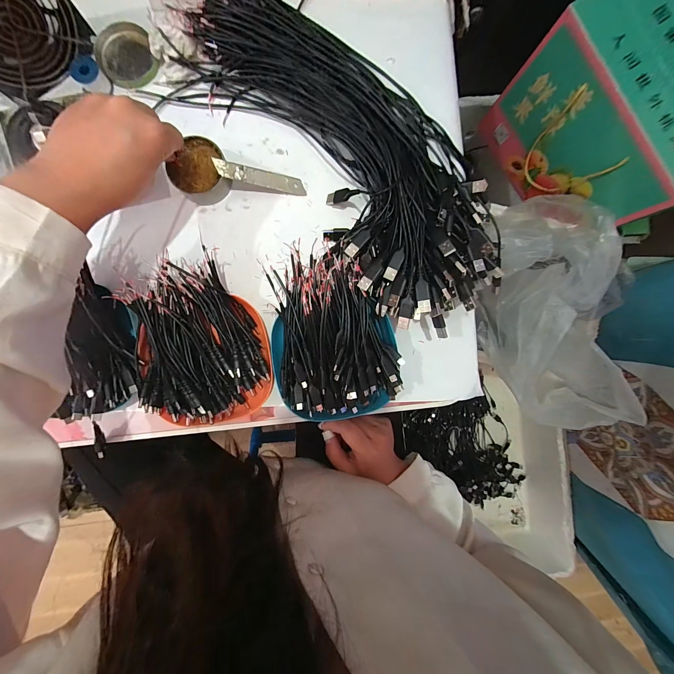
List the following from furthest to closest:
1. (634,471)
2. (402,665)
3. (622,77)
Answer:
(634,471)
(622,77)
(402,665)

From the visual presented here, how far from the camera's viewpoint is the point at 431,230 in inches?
12.24

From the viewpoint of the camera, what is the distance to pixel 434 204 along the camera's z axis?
1.034 feet

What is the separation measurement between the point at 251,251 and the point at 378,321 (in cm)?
17.4

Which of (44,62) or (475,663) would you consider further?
(44,62)

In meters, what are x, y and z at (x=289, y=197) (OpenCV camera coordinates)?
(-0.057, -0.168, 0.356)

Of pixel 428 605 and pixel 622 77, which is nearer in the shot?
pixel 428 605

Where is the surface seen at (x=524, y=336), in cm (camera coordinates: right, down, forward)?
(26.6, 0.0, 41.6)

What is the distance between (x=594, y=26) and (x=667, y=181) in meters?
0.25

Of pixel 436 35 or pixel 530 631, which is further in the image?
pixel 436 35

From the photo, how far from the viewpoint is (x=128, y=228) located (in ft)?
1.15

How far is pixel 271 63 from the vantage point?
1.090 ft

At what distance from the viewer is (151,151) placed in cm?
23.9

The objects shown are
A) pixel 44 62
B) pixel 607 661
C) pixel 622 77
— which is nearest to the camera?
pixel 607 661

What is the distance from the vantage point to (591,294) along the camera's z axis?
365 mm

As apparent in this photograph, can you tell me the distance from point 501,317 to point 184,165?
1.543 ft

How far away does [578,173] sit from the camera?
0.53 m

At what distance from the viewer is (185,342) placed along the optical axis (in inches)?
12.17

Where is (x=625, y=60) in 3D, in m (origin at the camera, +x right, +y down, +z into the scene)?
(0.411, -0.392, 0.418)

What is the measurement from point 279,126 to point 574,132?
1.624 feet

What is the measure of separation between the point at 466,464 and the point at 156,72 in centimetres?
101.3

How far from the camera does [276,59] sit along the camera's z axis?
331 millimetres

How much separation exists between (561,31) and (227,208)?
1.809 ft
